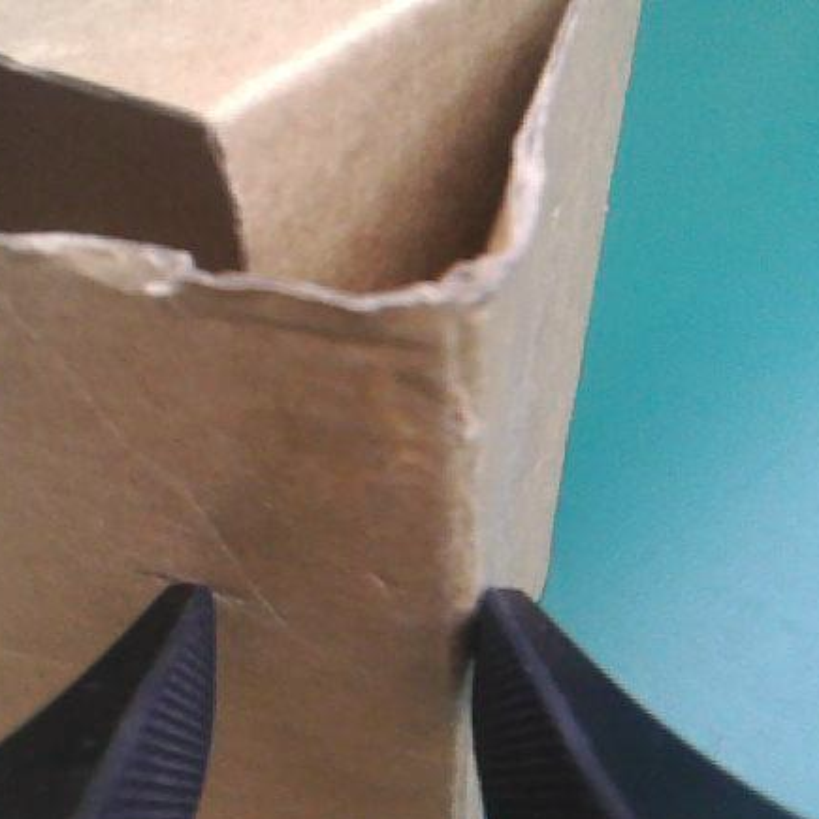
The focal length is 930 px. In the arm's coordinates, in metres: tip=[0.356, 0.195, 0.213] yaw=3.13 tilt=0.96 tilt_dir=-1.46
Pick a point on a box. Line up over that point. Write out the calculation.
Box: pixel (110, 433)
Going straight down, the gripper lands at: (343, 652)
Gap right in the image: about -0.024 m
Gap up in the image: about 0.017 m
Image right, in the arm's axes = (cos(yaw), sin(yaw)) = (cos(3.13), sin(3.13)) = (-1.000, 0.012)
Image up, in the arm's axes = (-sin(yaw), cos(yaw)) = (-0.012, -1.000)
Move = gap right * image right + gap up * image up = -0.024 * (-1.000, 0.012) + 0.017 * (-0.012, -1.000) = (0.024, -0.017) m
New position = tip + move = (0.356, 0.195) + (0.024, -0.017) = (0.380, 0.178) m
Length of the move = sqrt(0.024^2 + (-0.017)^2) = 0.029 m
Lined up before the move (within 0.02 m)? 0.029 >= 0.02, so no
